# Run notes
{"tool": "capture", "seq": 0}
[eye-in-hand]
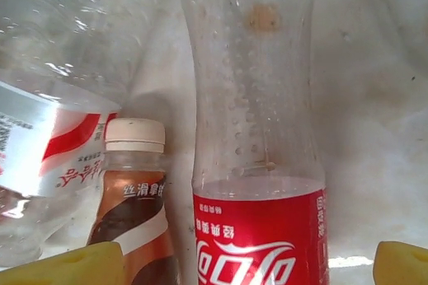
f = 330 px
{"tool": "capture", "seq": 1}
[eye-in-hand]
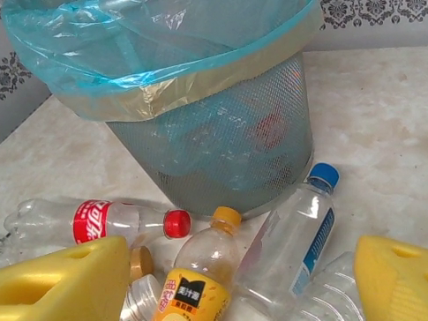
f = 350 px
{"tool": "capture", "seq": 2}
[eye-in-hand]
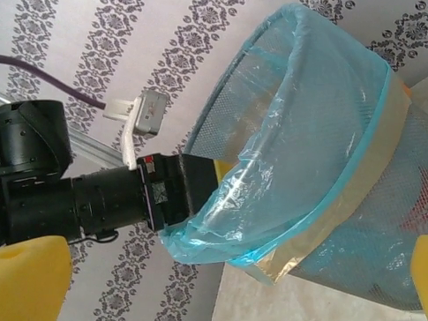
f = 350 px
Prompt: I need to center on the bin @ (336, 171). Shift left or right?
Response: right

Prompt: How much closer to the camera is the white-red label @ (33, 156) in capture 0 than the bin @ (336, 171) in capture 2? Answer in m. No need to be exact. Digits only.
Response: 0.09

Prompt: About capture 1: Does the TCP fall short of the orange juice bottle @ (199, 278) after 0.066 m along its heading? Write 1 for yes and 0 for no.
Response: 1

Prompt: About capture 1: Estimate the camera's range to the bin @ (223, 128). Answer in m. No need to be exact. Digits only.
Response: 0.31

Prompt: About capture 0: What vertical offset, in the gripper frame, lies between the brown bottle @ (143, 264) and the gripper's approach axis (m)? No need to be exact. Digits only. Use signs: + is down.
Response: 0.06

